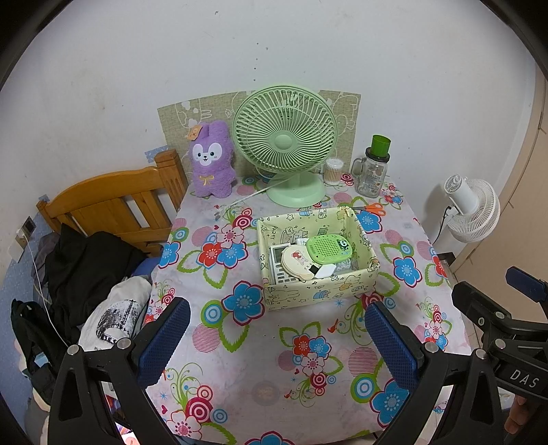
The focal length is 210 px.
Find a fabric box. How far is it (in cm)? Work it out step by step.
Pixel: (278, 229)
Endpoints: (309, 209), (325, 300)
Size in the image = √((325 − 309)² + (300 − 209)²) = 92 px
Actual size ≈ 17.7 cm
Distance = focal length × actual size / size in the image = 210 × 17.7 / 92 = 40.4 cm
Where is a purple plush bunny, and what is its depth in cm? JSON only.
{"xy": [214, 175], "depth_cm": 55.8}
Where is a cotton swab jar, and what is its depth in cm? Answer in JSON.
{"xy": [334, 164], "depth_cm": 58.7}
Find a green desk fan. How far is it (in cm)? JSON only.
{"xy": [284, 128], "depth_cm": 36.1}
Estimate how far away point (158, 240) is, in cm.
84.8
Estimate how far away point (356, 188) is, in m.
0.60
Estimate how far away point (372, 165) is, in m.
0.51
